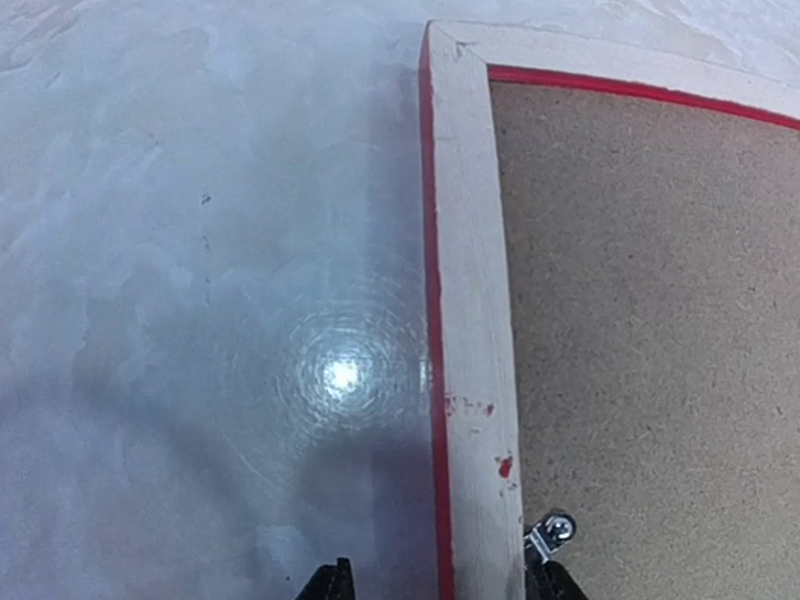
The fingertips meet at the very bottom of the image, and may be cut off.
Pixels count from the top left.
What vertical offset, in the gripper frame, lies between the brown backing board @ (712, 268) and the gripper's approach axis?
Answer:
38 millimetres up
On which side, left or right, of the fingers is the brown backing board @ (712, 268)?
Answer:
right
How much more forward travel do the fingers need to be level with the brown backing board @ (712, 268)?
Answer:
73 millimetres
